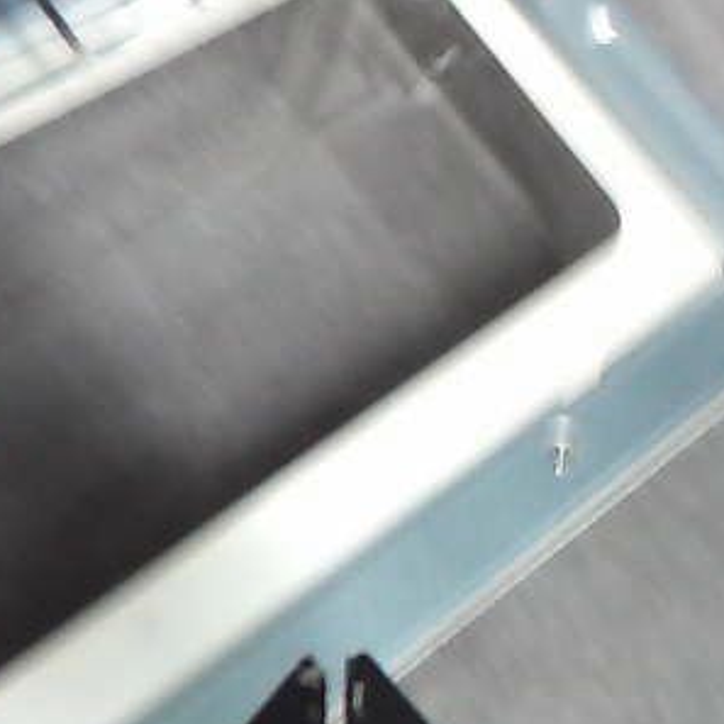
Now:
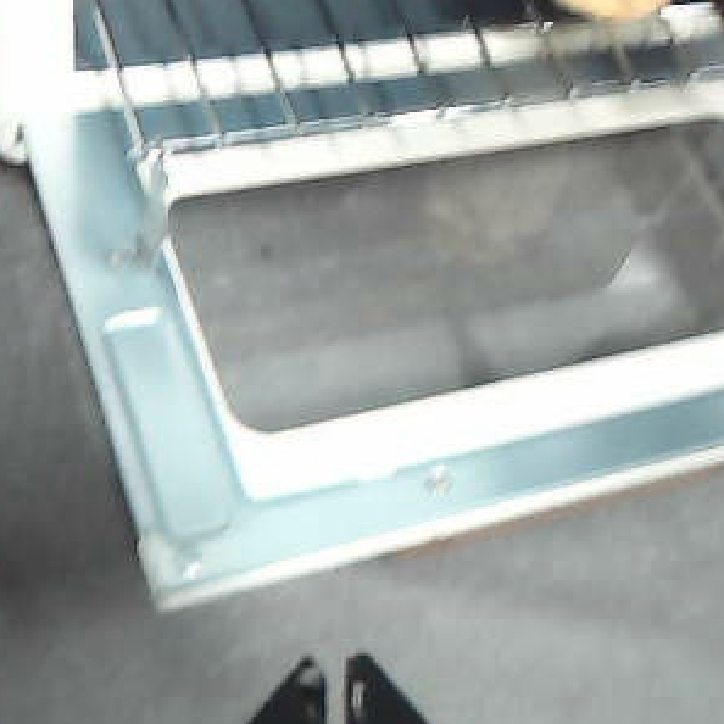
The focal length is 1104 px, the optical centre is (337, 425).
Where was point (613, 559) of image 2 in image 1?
out of view
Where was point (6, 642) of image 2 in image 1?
out of view
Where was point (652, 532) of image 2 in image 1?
[430, 667]
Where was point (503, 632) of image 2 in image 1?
out of view
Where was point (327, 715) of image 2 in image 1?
on the gripper
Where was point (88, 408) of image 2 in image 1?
out of view
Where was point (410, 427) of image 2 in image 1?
out of view
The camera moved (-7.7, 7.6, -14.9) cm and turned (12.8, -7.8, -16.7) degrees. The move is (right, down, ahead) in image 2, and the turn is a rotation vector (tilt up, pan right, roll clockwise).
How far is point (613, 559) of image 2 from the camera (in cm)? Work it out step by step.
Same point in image 1: out of view, so can't triangulate
Depth ≈ 36.1 cm
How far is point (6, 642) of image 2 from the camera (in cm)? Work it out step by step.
Same point in image 1: out of view, so can't triangulate
Depth ≈ 30.9 cm
